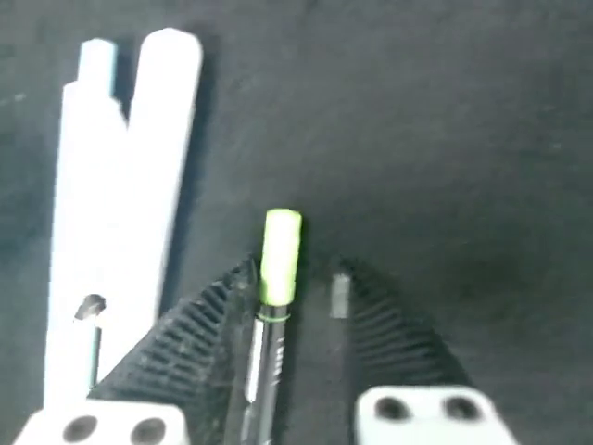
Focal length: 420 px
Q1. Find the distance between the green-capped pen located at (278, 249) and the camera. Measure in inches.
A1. about 4.6 in

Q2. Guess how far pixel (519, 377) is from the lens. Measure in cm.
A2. about 13.9 cm

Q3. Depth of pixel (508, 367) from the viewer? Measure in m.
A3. about 0.137 m

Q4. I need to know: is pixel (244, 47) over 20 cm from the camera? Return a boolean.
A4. false

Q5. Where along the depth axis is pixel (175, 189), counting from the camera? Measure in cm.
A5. about 11.0 cm

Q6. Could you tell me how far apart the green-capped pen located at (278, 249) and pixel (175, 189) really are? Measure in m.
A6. about 0.032 m

